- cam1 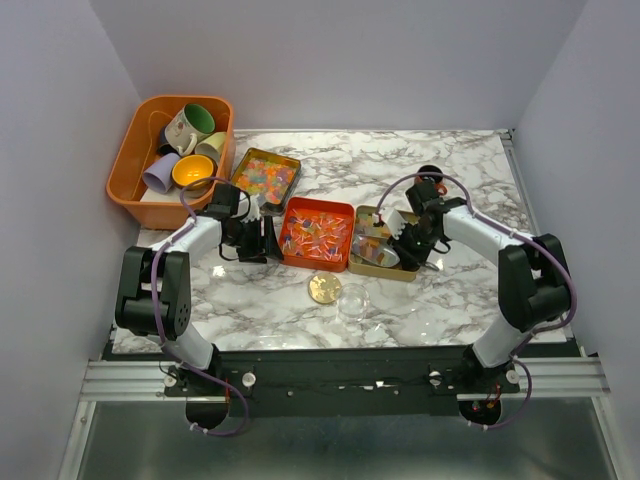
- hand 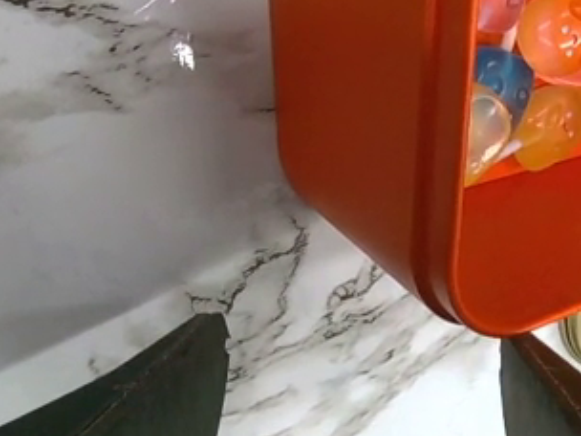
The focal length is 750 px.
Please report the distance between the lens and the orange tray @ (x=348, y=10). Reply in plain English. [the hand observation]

The depth of the orange tray @ (x=348, y=10) is 12.1 cm.

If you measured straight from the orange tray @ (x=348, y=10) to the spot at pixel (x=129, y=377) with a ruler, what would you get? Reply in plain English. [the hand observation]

The segment joining the orange tray @ (x=348, y=10) and the spot at pixel (x=129, y=377) has a length of 6.6 cm.

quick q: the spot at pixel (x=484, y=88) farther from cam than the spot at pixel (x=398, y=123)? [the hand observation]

Yes.

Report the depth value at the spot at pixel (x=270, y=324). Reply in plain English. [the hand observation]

Relative to the camera, the spot at pixel (x=270, y=324) sits at a depth of 18.4 cm.

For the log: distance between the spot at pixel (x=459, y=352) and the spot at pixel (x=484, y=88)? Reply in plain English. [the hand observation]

The direct distance between the spot at pixel (x=459, y=352) and the spot at pixel (x=484, y=88) works out to 9.0 cm.

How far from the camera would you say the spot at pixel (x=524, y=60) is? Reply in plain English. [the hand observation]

From where the picture was taken, the spot at pixel (x=524, y=60) is about 17.2 cm away.

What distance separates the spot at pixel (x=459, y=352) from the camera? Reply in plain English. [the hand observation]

The distance between the camera and the spot at pixel (x=459, y=352) comes out to 22.0 cm.

